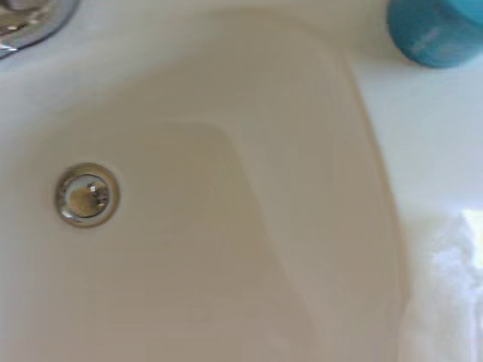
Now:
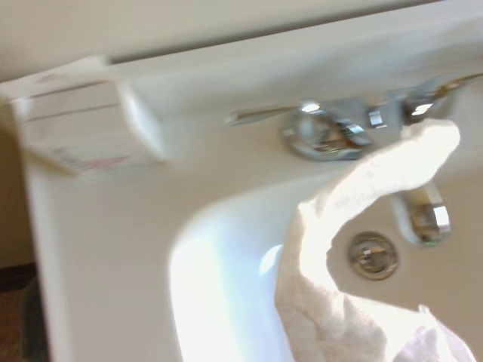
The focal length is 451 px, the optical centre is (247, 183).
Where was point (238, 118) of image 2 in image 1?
out of view
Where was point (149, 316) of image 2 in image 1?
out of view
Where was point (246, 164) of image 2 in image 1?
out of view
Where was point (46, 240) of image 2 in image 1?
out of view
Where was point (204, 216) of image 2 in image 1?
out of view
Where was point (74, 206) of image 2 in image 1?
out of view
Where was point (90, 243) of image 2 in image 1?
out of view
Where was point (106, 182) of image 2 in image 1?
out of view
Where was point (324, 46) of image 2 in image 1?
out of view
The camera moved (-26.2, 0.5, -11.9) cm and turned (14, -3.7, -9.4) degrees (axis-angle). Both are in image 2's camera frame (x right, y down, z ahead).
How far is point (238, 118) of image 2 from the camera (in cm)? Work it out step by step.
Match in image 1: out of view, so can't triangulate
Depth by eye ≈ 53.7 cm
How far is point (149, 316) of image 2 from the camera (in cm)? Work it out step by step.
Match in image 1: out of view, so can't triangulate
Depth by eye ≈ 47.0 cm
